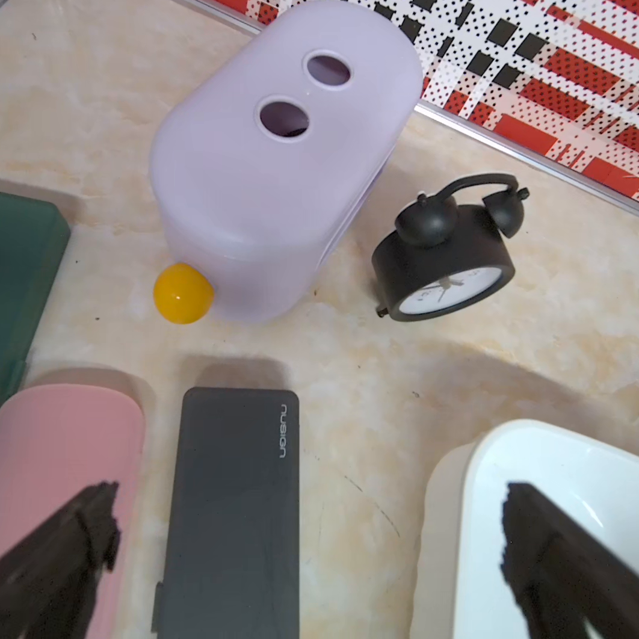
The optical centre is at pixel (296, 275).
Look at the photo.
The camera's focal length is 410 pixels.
**With axes x right, y down, z forward, give the vector in mm that goes from the camera to the yellow ball.**
(-62, 9, 210)

